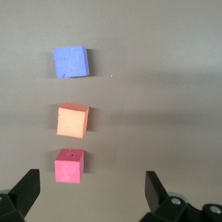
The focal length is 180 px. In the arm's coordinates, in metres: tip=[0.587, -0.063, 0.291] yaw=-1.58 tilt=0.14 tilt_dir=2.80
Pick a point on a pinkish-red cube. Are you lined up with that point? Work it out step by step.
Pinkish-red cube: pixel (69, 165)
Spot straight below the gripper: (105, 113)
Gap right in the picture: about -0.085 m
Gap up in the picture: about -0.115 m
Picture right, in the arm's axes = (cos(yaw), sin(yaw)) = (cos(-1.58), sin(-1.58)) = (-0.009, -1.000)
Picture up, in the arm's axes = (-sin(yaw), cos(yaw)) = (1.000, -0.009)
Move = gap right * picture right + gap up * picture up = -0.085 * (-0.009, -1.000) + (-0.115) * (1.000, -0.009) = (-0.114, 0.086) m
New position = tip + move = (0.587, -0.063) + (-0.114, 0.086) = (0.473, 0.023) m
Distance to move = sqrt((-0.114)^2 + 0.086^2) = 0.143 m
Lined up (within 0.02 m)? 0.143 >= 0.02, so no
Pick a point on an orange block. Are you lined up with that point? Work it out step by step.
Orange block: pixel (73, 120)
Spot straight below the gripper: (105, 113)
Gap right in the picture: about -0.066 m
Gap up in the picture: about -0.005 m
Picture right, in the arm's axes = (cos(yaw), sin(yaw)) = (cos(-1.58), sin(-1.58)) = (-0.009, -1.000)
Picture up, in the arm's axes = (-sin(yaw), cos(yaw)) = (1.000, -0.009)
Move = gap right * picture right + gap up * picture up = -0.066 * (-0.009, -1.000) + (-0.005) * (1.000, -0.009) = (-0.004, 0.066) m
New position = tip + move = (0.587, -0.063) + (-0.004, 0.066) = (0.583, 0.003) m
Distance to move = sqrt((-0.004)^2 + 0.066^2) = 0.066 m
Lined up (within 0.02 m)? 0.066 >= 0.02, so no
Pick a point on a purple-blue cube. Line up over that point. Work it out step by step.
Purple-blue cube: pixel (71, 62)
Spot straight below the gripper: (105, 113)
Gap right in the picture: about -0.061 m
Gap up in the picture: about 0.119 m
Picture right, in the arm's axes = (cos(yaw), sin(yaw)) = (cos(-1.58), sin(-1.58)) = (-0.009, -1.000)
Picture up, in the arm's axes = (-sin(yaw), cos(yaw)) = (1.000, -0.009)
Move = gap right * picture right + gap up * picture up = -0.061 * (-0.009, -1.000) + 0.119 * (1.000, -0.009) = (0.120, 0.060) m
New position = tip + move = (0.587, -0.063) + (0.120, 0.060) = (0.707, -0.003) m
Distance to move = sqrt(0.120^2 + 0.060^2) = 0.134 m
Lined up before moving (within 0.02 m)? 0.134 >= 0.02, so no
